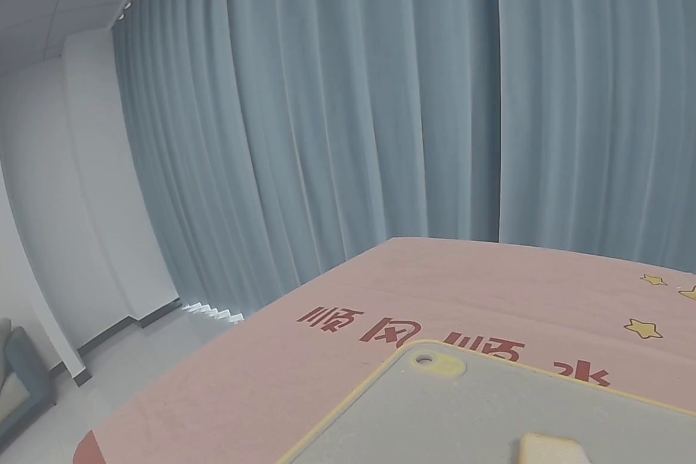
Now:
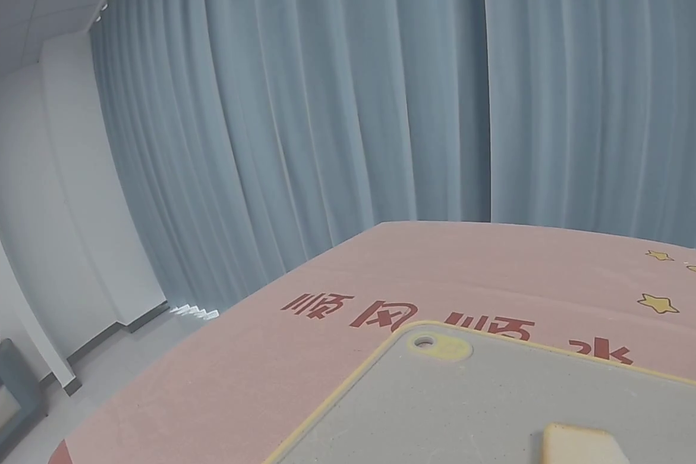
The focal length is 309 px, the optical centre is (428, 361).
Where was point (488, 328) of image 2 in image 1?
[482, 348]
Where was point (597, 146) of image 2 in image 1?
[604, 166]
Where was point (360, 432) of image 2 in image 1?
[365, 435]
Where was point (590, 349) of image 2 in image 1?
[572, 371]
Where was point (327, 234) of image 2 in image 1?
[340, 244]
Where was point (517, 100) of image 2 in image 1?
[528, 119]
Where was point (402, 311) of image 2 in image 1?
[407, 328]
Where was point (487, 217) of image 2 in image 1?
[494, 235]
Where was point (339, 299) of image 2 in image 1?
[350, 314]
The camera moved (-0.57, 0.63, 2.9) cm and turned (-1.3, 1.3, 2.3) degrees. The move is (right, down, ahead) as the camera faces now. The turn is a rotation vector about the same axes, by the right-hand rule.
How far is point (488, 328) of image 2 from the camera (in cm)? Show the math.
In image 1: (482, 348)
Lens distortion: small
Corrected for the turn = (482, 348) rotated by (1.3, -1.3, -2.3) degrees = (474, 339)
Parallax in x = 474 - 488 = -14 px
Pixels from centre = 474 - 428 = 46 px
Depth = (focal length * move right - pixels from centre * move ahead) / parallax = (309 * (-0.57) - 46 * 2.9) / (-14) = (-176.13 - 133.4) / (-14) = -309.53 / (-14) = 22.1 cm
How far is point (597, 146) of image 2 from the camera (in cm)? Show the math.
In image 1: (604, 166)
Lens distortion: too large to triangulate
Depth by eye: about 68.5 cm
